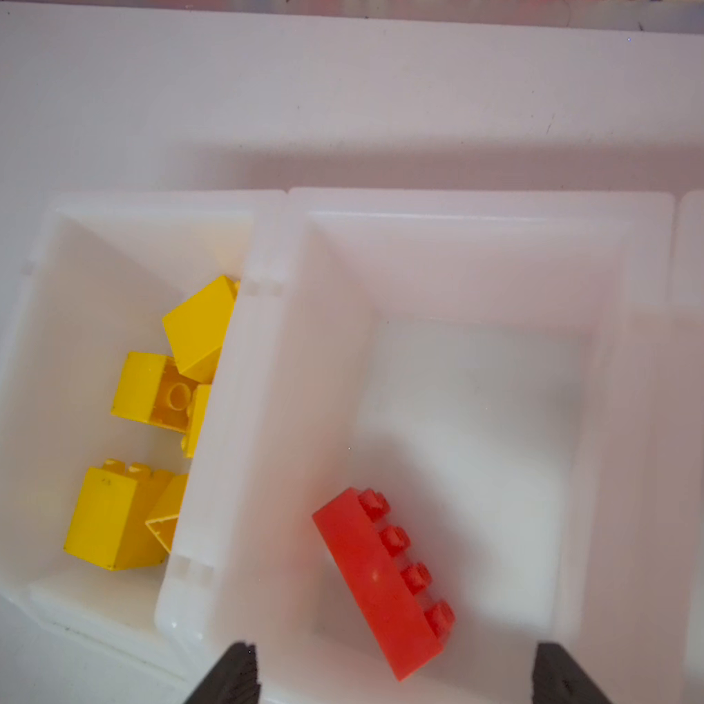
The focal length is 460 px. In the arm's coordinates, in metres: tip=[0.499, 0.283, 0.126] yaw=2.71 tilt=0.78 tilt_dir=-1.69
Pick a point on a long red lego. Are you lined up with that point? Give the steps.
Long red lego: pixel (388, 581)
Where the gripper would land if it went straight down: (447, 613)
Gap right in the picture ≈ -0.020 m
Gap up in the picture ≈ 0.010 m
Picture right, in the arm's axes = (cos(yaw), sin(yaw)) = (cos(2.71), sin(2.71)) = (-0.908, 0.418)
Picture up, in the arm's axes = (-sin(yaw), cos(yaw)) = (-0.418, -0.908)
Move = gap right × picture right + gap up × picture up = -0.020 × (-0.908, 0.418) + 0.010 × (-0.418, -0.908) = (0.014, -0.017) m
Target = tip + move = (0.499, 0.283) + (0.014, -0.017) = (0.513, 0.266) m
Distance to move = √(0.014² + (-0.017)²) = 0.022 m
Lined up (within 0.02 m)? 0.022 ≥ 0.02, so no
